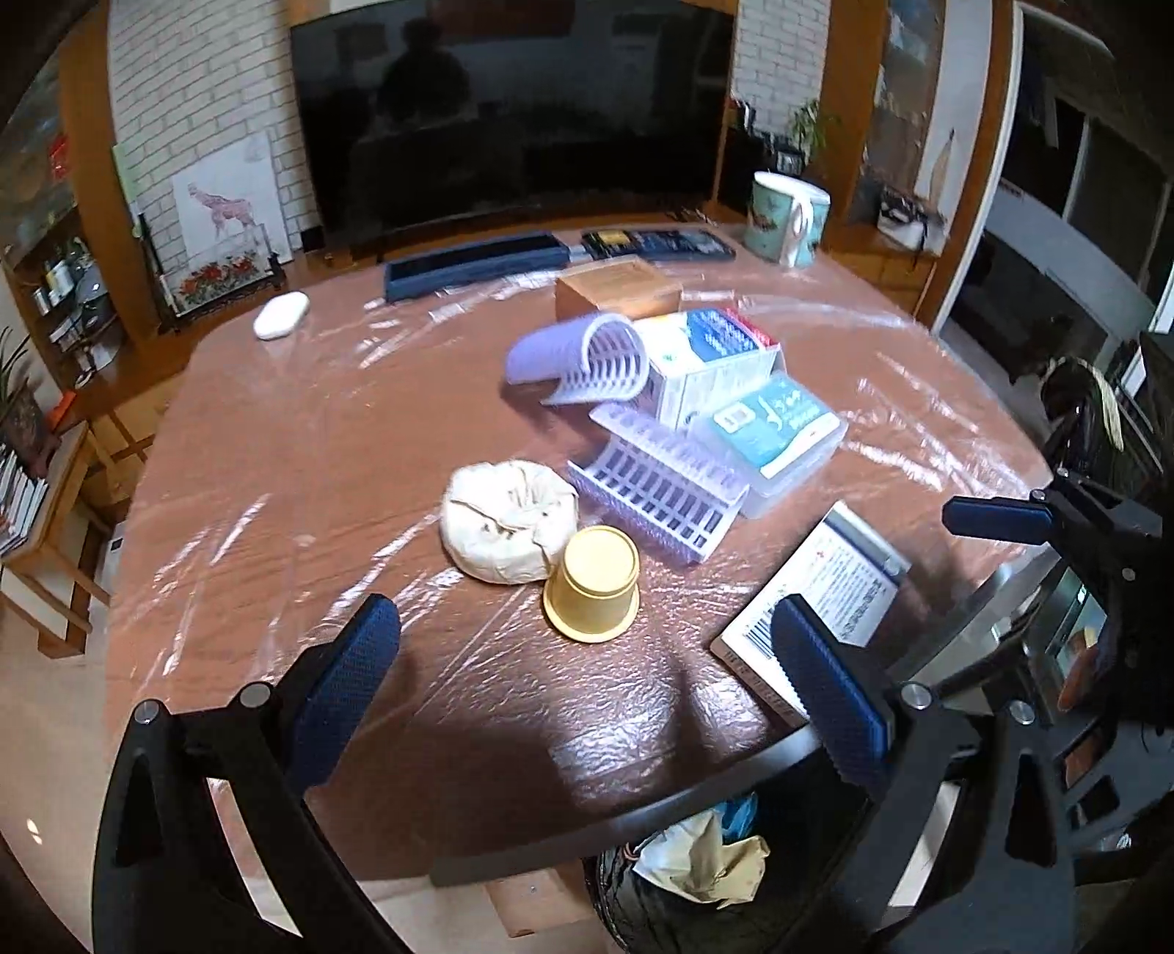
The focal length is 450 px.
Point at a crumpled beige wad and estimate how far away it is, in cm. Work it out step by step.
Pixel: (507, 518)
Edges: (439, 528), (578, 517)
Size in pixels = sqrt((578 - 439)^2 + (528 - 517)^2) = 139 px
Real size ≈ 5.6 cm
Distance = focal length * real size / size in pixels = 450 * 5.6 / 139 = 18.1 cm
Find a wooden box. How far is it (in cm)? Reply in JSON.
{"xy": [617, 294], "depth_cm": 21.9}
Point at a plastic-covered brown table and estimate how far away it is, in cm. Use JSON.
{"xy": [331, 441], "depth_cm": 22.8}
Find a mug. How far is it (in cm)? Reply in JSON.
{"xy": [786, 217], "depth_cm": 35.5}
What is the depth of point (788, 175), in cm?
121.8
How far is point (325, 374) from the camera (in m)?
0.27
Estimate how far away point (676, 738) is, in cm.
14.3
